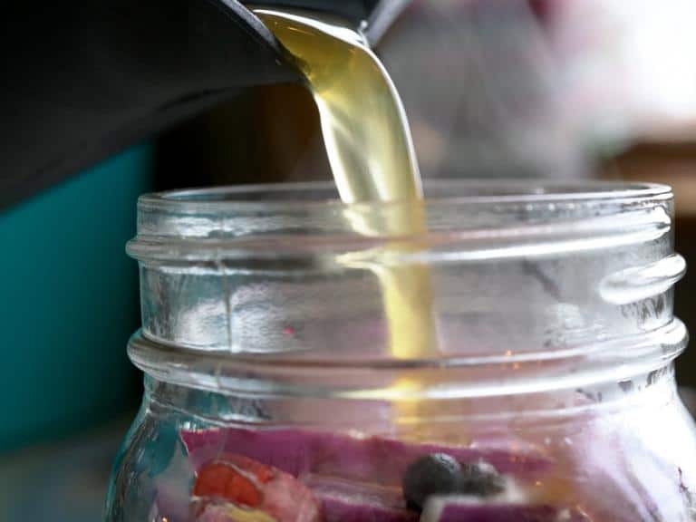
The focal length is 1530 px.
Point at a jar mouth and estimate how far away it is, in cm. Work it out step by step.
Position in the image: (417, 370)
Endpoints: (148, 374), (681, 351)
Apparent size = √((681 − 148)² + (374 − 351)²) = 533 px
Actual size ≈ 6.7 cm
Distance from the camera = focal length × actual size ÷ apparent size = 1530 × 6.7 ÷ 533 = 19.2 cm
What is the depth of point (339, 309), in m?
0.192
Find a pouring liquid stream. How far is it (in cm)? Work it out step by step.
Position in the image: (368, 164)
Endpoints: (320, 20), (412, 412)
Apparent size = √((412 − 320)² + (412 − 20)²) = 403 px
Actual size ≈ 5.8 cm
Distance from the camera = focal length × actual size ÷ apparent size = 1530 × 5.8 ÷ 403 = 22.0 cm
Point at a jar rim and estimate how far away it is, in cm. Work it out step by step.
Position in the image: (339, 220)
Endpoints: (139, 227), (669, 201)
Apparent size = √((669 − 139)² + (227 − 201)²) = 531 px
Actual size ≈ 6.8 cm
Distance from the camera = focal length × actual size ÷ apparent size = 1530 × 6.8 ÷ 531 = 19.6 cm
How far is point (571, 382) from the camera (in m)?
0.193
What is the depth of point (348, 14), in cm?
24.2
